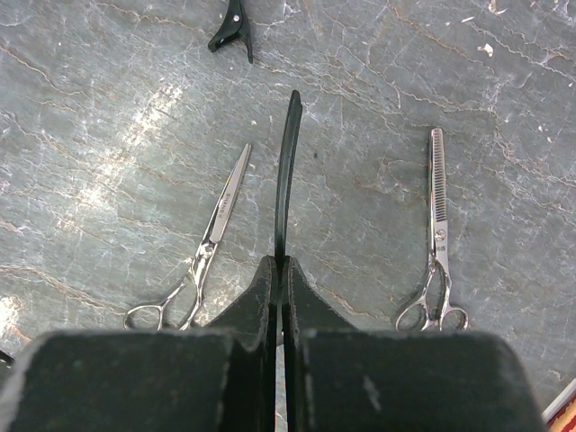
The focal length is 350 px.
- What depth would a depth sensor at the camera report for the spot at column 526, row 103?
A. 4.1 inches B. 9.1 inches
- B
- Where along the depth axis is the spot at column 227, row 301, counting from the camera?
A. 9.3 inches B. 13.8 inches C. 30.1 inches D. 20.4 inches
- A
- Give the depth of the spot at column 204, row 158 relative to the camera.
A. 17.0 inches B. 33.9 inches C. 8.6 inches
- C
